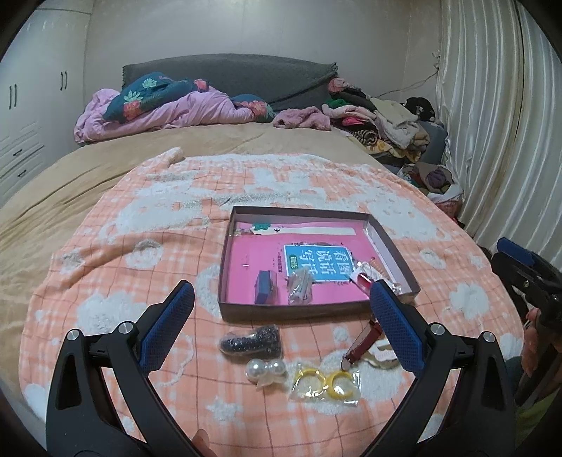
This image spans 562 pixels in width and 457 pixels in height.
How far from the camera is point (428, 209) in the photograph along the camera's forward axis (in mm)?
595

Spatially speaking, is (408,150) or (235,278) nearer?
(235,278)

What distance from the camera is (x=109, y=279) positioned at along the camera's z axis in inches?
10.59

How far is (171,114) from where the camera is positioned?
1175 mm

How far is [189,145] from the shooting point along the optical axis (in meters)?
0.89

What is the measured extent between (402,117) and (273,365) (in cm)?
199.7

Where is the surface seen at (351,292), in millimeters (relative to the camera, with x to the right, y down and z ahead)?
(112, 109, 318)

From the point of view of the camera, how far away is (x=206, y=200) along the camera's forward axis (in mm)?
478

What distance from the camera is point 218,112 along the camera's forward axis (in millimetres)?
1272

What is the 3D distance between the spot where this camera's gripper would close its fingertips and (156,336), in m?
0.08

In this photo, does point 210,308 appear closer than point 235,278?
Yes

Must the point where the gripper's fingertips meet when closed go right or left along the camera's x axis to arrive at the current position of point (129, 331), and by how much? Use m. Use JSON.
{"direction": "left", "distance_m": 0.057}

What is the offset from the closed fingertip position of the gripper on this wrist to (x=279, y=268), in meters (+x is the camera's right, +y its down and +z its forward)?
(0.000, 0.038, 0.216)

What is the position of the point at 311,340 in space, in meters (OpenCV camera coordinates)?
(0.040, 0.150, 0.249)

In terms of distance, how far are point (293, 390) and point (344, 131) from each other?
5.875ft

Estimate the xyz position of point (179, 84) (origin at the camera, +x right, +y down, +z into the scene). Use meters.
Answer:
(-0.733, -1.014, 1.207)

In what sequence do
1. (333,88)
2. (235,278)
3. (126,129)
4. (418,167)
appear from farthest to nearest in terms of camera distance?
(333,88) → (418,167) → (126,129) → (235,278)

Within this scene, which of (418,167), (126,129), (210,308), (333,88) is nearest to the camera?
(210,308)

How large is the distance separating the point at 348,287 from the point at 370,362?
13.1cm

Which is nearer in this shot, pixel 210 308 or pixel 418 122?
pixel 210 308

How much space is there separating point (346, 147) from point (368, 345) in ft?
3.56

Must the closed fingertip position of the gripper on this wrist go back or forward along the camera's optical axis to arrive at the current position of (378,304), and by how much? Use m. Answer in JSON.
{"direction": "back", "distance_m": 0.031}

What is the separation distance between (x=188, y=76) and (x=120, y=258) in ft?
6.50

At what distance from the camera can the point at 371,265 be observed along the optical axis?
0.36 meters

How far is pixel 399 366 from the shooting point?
21.8cm

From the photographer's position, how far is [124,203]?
447 mm

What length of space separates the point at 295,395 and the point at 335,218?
0.36 meters
